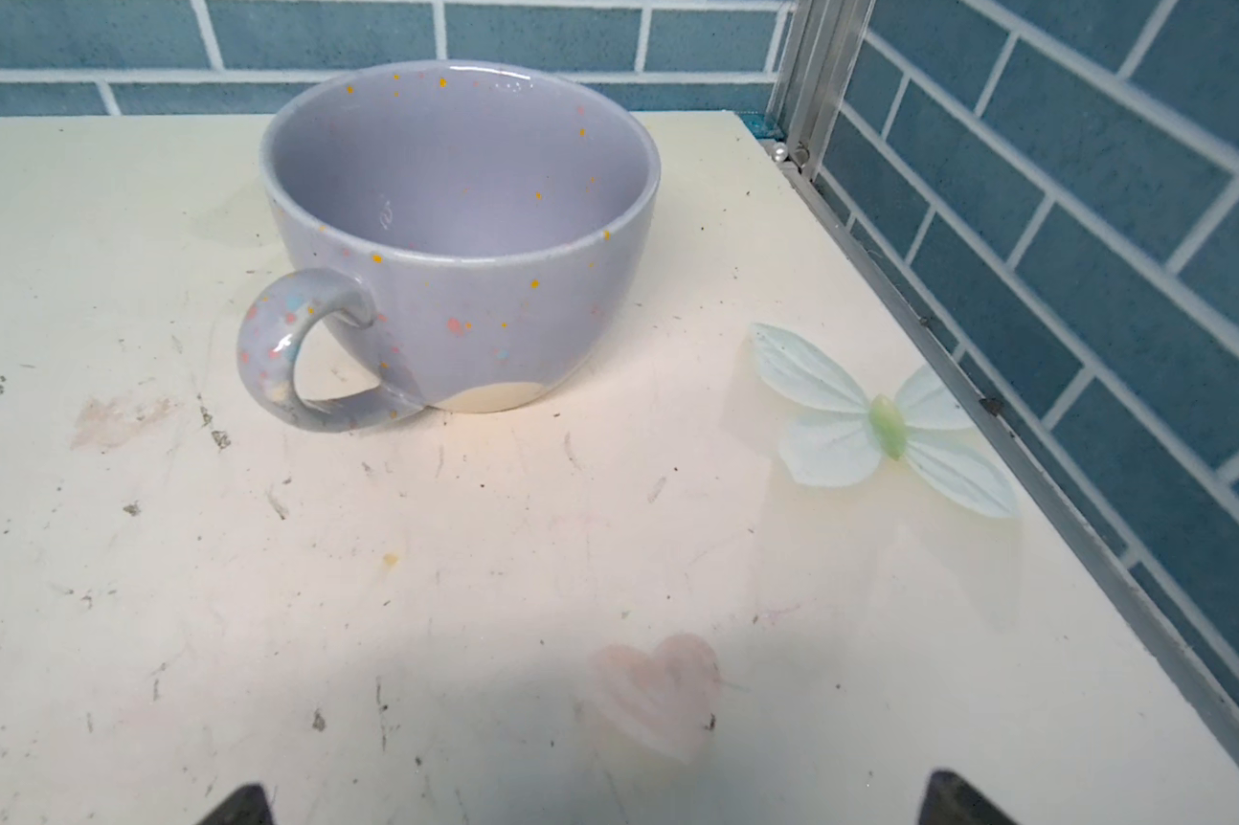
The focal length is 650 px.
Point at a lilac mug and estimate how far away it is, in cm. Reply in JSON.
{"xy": [465, 185], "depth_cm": 25.1}
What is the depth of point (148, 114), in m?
0.381
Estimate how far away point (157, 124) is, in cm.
34.5
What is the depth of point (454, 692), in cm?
17.3
